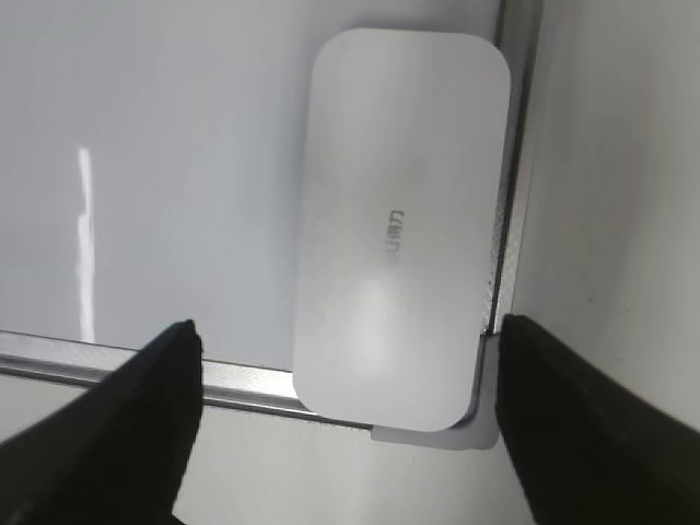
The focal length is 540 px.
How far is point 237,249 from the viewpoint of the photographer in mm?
215

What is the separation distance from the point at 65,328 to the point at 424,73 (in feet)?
0.596

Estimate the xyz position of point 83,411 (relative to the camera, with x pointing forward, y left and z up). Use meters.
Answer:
(0.081, 0.040, -0.025)

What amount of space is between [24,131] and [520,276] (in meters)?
0.207

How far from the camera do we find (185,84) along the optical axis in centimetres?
20.9

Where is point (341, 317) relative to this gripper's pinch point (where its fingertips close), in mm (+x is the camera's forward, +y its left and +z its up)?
(69, 3, -1)

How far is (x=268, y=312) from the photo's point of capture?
21.8 centimetres

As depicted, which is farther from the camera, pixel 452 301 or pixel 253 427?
pixel 253 427

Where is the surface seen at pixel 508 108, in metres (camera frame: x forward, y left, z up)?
(0.191, -0.055, 0.047)

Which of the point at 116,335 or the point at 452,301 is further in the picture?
the point at 116,335

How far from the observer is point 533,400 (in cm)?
10.0

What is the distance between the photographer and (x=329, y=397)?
194 millimetres

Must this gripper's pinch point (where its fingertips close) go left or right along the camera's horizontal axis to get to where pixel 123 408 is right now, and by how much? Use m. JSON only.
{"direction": "left", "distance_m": 0.034}

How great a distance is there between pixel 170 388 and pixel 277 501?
162 mm

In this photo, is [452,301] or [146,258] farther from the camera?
[146,258]

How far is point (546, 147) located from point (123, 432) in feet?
0.561

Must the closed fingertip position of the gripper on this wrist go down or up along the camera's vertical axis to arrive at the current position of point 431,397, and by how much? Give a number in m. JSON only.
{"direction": "down", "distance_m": 0.029}

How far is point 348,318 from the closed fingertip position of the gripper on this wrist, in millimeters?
69

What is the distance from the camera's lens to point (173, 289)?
222 mm

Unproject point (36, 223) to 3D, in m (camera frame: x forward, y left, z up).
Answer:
(0.226, 0.132, 0.008)

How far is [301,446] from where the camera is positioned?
23.1 centimetres

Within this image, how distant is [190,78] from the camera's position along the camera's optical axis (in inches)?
8.18

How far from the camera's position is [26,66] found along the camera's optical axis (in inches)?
8.52

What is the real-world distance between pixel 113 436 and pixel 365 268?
0.117m

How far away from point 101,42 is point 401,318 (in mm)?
157
